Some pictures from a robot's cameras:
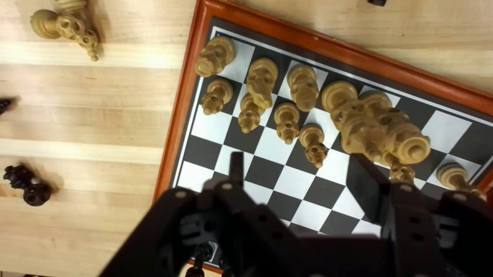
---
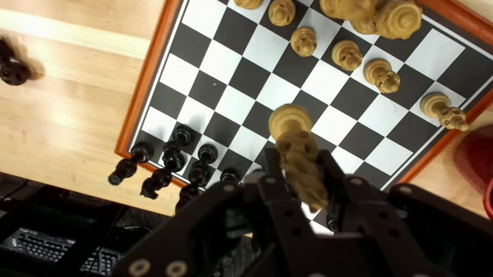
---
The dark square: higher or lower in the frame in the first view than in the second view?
lower
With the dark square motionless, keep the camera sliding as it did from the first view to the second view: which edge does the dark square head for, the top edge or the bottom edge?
the top edge
